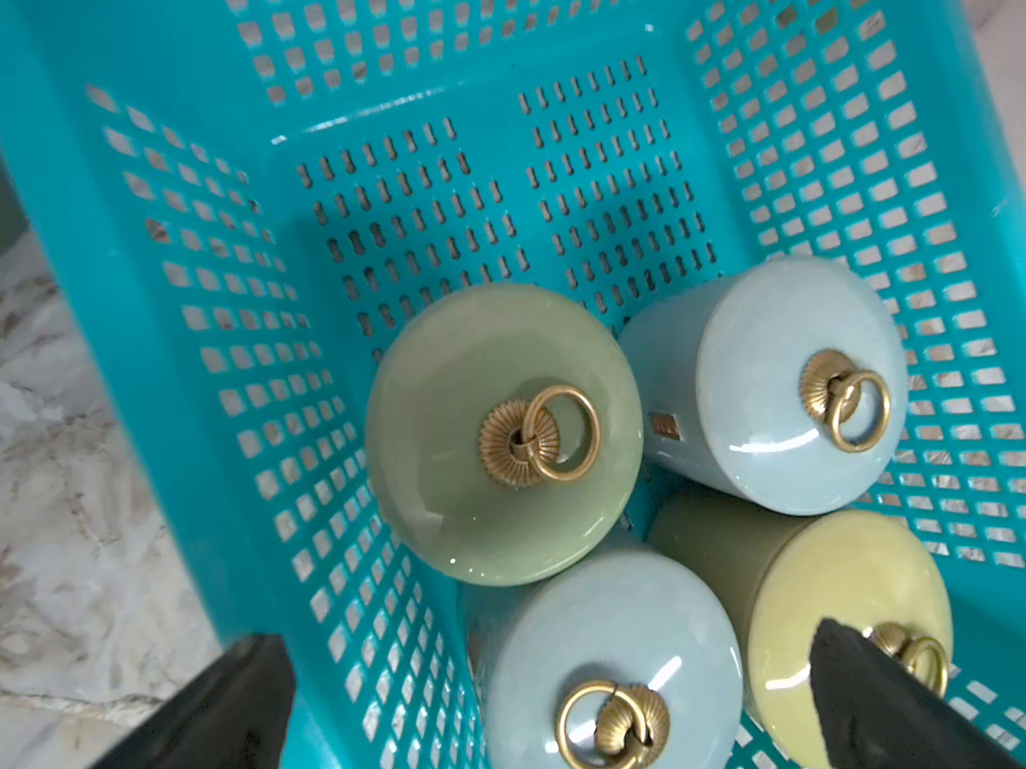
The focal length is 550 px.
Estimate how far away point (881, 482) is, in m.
0.256
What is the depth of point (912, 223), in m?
0.201
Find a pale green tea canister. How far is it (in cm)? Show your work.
Position in the image: (504, 415)
Opposite edges: (366, 446), (641, 423)
Size in the image = sqrt((641 - 366)^2 + (446 - 423)^2) = 276 px
True size ≈ 7.5 cm
Depth = focal length * true size / size in the image = 550 * 7.5 / 276 = 14.9 cm
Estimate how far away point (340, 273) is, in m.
0.218
